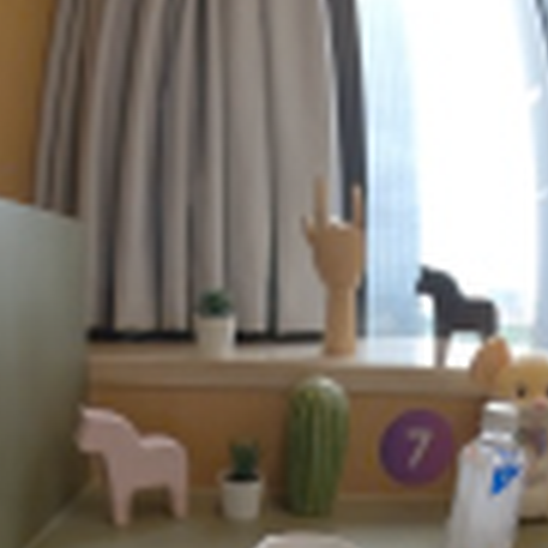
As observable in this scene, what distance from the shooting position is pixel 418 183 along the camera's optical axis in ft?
4.44

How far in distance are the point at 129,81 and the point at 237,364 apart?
0.68 meters

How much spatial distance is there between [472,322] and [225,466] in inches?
17.74

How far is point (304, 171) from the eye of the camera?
109.7 centimetres

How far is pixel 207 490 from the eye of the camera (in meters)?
0.74

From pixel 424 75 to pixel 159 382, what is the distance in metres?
1.13

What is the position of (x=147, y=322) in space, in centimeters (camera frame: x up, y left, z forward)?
(-8.8, 24.1, 98.9)

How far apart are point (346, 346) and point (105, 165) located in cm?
60.3

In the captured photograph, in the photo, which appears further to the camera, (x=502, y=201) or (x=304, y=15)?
(x=502, y=201)

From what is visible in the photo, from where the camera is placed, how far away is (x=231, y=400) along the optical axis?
2.452 feet

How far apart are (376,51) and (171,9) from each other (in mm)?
568

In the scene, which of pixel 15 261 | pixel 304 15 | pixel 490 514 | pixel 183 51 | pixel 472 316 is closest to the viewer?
pixel 490 514

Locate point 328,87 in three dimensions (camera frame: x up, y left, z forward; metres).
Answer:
(0.426, -0.128, 1.134)

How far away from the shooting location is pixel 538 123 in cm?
140.7

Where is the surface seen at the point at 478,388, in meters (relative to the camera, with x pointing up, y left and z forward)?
(-0.156, -0.309, 0.735)

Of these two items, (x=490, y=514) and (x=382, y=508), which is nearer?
(x=490, y=514)

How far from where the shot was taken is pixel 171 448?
2.073 feet

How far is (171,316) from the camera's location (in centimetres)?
101.2

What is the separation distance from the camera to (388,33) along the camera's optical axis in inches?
54.00

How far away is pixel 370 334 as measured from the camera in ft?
4.30

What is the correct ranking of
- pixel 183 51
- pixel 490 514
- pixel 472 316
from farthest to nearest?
1. pixel 183 51
2. pixel 472 316
3. pixel 490 514

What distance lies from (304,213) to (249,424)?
1.614 feet

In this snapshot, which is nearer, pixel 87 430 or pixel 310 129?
pixel 87 430
